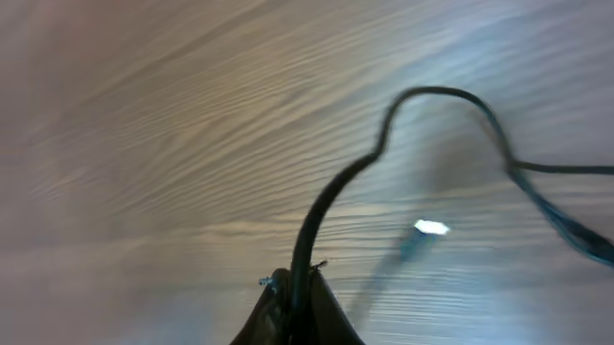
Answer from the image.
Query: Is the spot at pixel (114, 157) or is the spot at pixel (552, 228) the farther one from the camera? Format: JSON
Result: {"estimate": "spot at pixel (114, 157)"}
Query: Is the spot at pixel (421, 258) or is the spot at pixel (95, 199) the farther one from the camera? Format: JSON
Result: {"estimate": "spot at pixel (95, 199)"}
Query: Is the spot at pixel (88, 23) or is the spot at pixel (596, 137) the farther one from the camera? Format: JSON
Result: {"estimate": "spot at pixel (88, 23)"}
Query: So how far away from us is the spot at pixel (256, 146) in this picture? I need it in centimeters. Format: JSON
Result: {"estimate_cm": 33.6}
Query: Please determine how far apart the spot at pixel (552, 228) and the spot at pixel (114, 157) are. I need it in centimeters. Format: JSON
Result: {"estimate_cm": 50.1}
